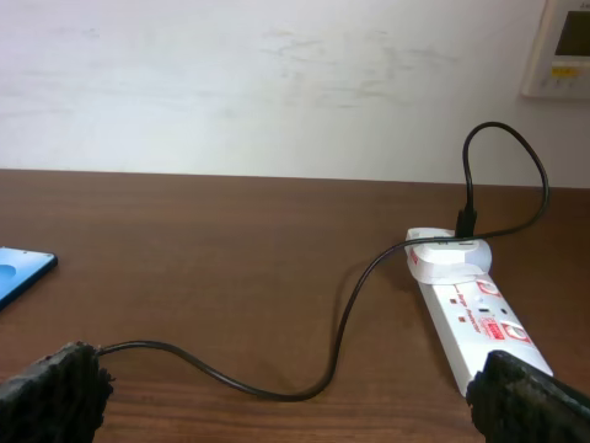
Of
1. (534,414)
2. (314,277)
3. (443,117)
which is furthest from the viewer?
(443,117)

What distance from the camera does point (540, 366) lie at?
0.285m

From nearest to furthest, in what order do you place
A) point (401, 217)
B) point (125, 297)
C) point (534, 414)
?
point (534, 414)
point (125, 297)
point (401, 217)

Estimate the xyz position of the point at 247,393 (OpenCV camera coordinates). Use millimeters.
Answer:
(-34, 122, 284)

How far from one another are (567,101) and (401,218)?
0.306 m

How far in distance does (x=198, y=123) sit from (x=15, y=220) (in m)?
0.268

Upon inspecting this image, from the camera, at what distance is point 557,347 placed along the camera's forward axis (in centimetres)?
33.2

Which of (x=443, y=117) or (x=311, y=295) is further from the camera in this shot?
(x=443, y=117)

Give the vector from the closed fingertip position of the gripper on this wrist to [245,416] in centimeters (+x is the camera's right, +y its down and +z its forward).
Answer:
(-3.3, 9.7, 17.3)

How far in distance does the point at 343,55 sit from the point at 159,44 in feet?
0.823

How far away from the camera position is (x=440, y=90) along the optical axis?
0.564m

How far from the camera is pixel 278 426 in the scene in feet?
0.862

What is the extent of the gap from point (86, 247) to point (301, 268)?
0.783ft

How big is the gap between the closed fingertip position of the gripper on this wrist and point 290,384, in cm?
21.4

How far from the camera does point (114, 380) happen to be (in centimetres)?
28.7

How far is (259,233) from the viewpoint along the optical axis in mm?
477

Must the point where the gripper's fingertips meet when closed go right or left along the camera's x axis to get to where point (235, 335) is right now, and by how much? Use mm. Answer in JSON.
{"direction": "left", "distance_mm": 49}

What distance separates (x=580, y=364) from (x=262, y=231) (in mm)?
329

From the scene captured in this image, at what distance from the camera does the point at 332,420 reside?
0.268 meters

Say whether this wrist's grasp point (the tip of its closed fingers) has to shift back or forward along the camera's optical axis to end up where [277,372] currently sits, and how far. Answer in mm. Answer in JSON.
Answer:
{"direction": "forward", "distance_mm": 206}

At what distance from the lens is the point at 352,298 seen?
1.217 ft

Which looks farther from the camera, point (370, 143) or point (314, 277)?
point (370, 143)

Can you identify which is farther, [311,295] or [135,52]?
[135,52]

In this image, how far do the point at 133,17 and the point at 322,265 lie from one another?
40.9 cm

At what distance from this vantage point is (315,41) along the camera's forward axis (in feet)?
1.752

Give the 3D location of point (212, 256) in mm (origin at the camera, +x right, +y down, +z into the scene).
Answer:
(-90, 38, 432)

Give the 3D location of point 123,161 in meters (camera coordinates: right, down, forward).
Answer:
(-0.267, -0.093, 0.618)
